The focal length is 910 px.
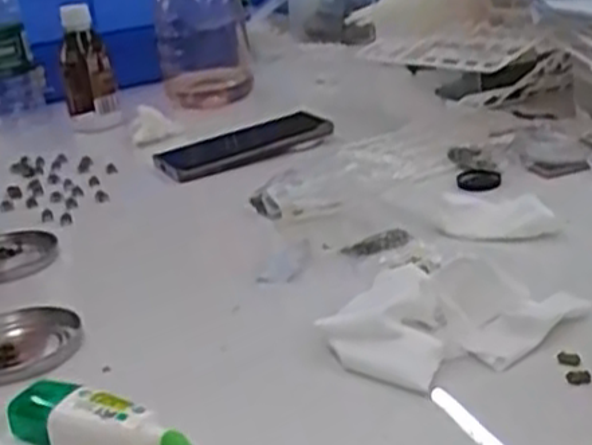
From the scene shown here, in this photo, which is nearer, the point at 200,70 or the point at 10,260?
the point at 10,260

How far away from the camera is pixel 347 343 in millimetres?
501

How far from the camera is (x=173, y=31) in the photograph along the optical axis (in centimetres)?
111.8

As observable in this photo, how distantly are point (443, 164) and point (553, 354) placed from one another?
1.053 feet

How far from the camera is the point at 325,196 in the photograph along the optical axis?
2.211 ft

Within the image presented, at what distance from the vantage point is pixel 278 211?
2.266 ft

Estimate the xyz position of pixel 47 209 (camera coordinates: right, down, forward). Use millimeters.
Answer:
(-219, -12, 817)

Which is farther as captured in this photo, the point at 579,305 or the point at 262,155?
the point at 262,155

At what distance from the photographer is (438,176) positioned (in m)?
0.759

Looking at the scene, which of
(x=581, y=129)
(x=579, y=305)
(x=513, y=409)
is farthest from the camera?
(x=581, y=129)

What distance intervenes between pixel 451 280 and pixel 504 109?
0.459 meters

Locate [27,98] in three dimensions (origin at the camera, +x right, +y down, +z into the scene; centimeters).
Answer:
(-34.0, -15.7, 117.3)

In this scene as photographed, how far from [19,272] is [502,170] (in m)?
0.387

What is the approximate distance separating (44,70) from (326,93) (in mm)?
394

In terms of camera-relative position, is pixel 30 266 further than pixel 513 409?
Yes

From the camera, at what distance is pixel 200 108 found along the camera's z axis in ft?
3.742

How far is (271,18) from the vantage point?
5.067 ft

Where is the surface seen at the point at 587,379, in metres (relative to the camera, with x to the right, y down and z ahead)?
(0.148, 0.080, 0.455)

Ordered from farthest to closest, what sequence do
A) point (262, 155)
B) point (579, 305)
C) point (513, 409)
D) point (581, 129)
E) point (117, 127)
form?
1. point (117, 127)
2. point (262, 155)
3. point (581, 129)
4. point (579, 305)
5. point (513, 409)

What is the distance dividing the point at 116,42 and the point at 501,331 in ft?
3.240

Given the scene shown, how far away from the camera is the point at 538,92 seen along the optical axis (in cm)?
95.4

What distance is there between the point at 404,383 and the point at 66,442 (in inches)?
6.75

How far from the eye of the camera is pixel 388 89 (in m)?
1.181
